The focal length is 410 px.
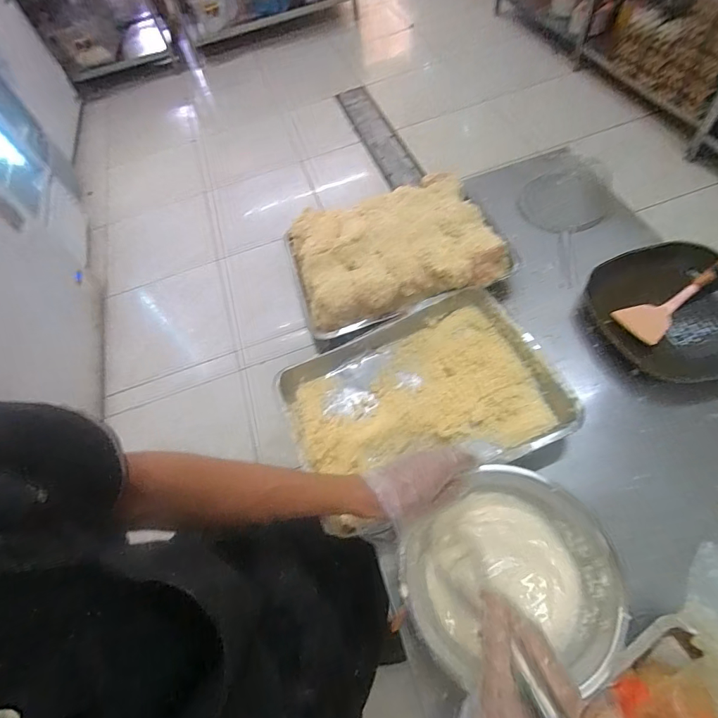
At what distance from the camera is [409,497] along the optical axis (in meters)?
0.461

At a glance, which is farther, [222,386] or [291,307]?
[291,307]

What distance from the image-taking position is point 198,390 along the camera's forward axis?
184.3 centimetres

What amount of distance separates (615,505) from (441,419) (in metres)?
0.252

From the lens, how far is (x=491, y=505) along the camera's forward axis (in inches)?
21.17

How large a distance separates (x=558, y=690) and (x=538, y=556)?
183mm

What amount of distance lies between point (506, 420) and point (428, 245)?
308 millimetres

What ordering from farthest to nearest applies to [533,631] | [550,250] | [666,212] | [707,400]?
1. [666,212]
2. [550,250]
3. [707,400]
4. [533,631]

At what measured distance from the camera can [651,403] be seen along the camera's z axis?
0.602 metres

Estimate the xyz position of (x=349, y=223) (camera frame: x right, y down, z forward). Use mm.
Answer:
(-17, -248, 747)

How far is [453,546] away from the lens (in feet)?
1.715

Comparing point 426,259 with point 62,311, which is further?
point 62,311

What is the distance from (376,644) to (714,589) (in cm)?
41.2

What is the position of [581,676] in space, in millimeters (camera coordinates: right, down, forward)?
(220, 314, 404)

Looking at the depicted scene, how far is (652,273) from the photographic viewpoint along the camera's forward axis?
69.1 centimetres

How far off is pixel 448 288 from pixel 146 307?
2.052 metres

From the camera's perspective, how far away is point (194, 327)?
2.101 meters

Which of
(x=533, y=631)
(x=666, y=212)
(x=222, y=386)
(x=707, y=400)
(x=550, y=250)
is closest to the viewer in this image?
(x=533, y=631)

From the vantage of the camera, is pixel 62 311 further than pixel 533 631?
Yes

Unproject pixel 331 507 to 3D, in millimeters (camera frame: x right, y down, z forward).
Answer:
(-30, 163, 446)

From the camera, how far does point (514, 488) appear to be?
0.516 meters

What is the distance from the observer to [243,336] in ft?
6.789

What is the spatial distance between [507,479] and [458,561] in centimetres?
12.1
